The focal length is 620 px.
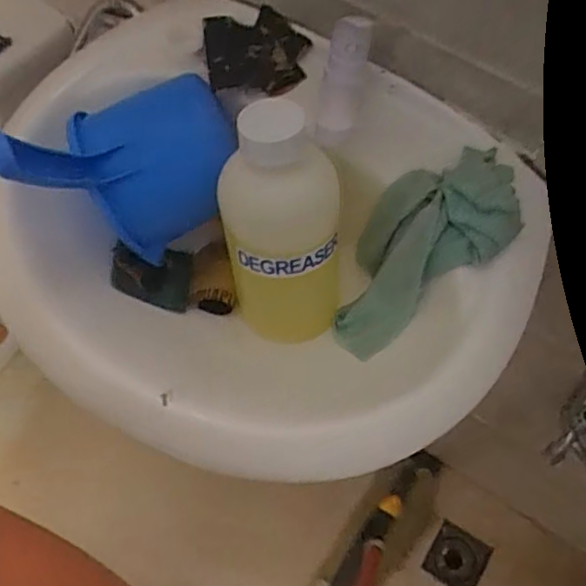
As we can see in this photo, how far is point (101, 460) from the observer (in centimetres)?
120.4

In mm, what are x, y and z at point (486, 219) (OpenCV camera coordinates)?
(155, -59, 496)

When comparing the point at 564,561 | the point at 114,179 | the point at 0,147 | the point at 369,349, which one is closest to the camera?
the point at 0,147

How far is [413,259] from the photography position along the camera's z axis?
532mm

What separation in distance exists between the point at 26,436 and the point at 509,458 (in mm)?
919

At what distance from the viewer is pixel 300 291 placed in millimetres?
631

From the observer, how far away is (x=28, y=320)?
1.506ft

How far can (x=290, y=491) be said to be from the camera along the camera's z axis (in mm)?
1199

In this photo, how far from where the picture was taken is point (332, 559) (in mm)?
1136

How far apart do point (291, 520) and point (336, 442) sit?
2.614ft

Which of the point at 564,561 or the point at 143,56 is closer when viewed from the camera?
the point at 143,56

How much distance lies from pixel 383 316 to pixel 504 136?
195 millimetres

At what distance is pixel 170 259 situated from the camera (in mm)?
615

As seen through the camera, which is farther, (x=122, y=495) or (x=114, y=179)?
(x=122, y=495)

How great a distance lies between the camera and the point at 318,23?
1.875 feet

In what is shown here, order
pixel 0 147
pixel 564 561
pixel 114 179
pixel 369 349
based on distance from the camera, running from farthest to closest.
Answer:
pixel 564 561 → pixel 369 349 → pixel 114 179 → pixel 0 147

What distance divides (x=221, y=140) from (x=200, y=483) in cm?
86.2

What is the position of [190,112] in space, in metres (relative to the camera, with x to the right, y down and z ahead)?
(-0.082, -0.145, 0.500)

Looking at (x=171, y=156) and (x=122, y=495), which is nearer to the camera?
(x=171, y=156)

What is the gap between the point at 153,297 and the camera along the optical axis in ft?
1.903

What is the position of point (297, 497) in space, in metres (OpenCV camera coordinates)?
(0.009, 0.394, 1.195)

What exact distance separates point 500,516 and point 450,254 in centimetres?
82.9

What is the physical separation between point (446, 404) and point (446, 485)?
30.71 inches
